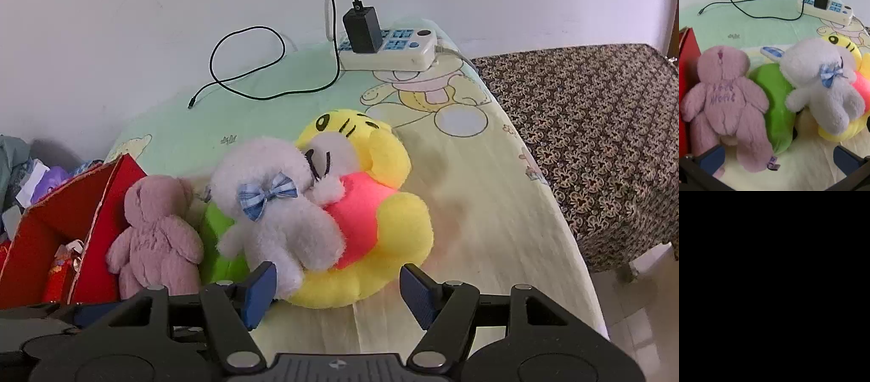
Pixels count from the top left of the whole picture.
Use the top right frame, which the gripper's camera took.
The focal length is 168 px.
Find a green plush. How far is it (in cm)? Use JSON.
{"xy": [775, 100], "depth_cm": 21.2}
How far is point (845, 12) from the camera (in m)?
0.409
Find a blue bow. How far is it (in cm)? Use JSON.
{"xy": [830, 73], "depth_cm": 18.4}
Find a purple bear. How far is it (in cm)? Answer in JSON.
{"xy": [728, 102], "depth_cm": 17.7}
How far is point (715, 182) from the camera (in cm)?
6.7
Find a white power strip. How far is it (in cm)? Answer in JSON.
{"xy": [831, 15], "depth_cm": 41.9}
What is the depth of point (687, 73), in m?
0.196
